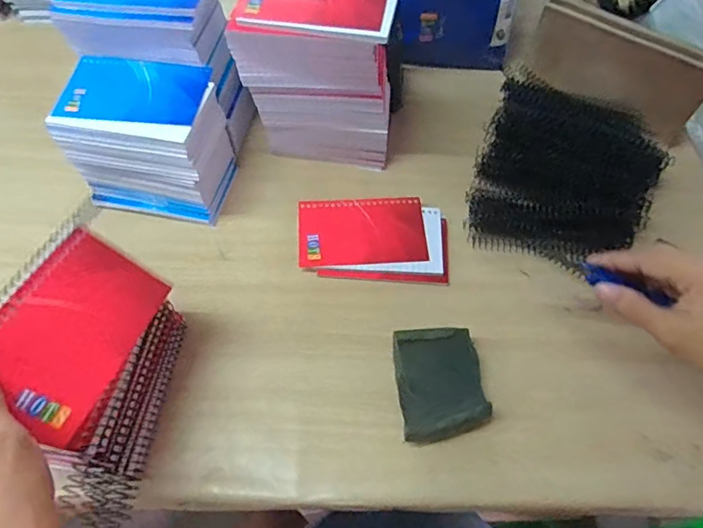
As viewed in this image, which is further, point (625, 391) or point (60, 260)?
point (625, 391)

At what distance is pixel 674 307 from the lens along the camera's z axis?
0.367 metres

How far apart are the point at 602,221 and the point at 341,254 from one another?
0.274 metres

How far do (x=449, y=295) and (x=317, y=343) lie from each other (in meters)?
0.144

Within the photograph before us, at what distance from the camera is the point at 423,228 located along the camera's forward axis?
0.545 m

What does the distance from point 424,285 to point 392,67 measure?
0.278m

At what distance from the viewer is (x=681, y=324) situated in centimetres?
36.4

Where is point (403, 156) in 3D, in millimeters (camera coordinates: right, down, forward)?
(63, -131, 612)

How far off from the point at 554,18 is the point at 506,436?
48.0 cm

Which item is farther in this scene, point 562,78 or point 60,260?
point 562,78

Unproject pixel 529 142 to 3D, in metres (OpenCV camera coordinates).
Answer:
(0.198, -0.135, 0.553)

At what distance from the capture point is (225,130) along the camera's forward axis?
0.555 meters

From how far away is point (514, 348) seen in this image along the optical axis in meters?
0.491

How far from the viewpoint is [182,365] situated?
18.66 inches

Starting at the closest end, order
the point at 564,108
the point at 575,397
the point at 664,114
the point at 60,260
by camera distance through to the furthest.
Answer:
the point at 60,260, the point at 575,397, the point at 564,108, the point at 664,114

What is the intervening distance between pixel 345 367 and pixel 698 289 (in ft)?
0.957

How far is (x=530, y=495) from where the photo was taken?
428 millimetres

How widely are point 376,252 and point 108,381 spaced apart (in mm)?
274

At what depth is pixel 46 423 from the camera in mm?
318

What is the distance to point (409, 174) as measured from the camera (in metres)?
0.596

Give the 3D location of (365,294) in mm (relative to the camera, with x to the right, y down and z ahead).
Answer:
(14, 31, 511)

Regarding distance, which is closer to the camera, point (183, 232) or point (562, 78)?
point (183, 232)

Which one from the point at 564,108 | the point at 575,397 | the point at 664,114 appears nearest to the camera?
the point at 575,397
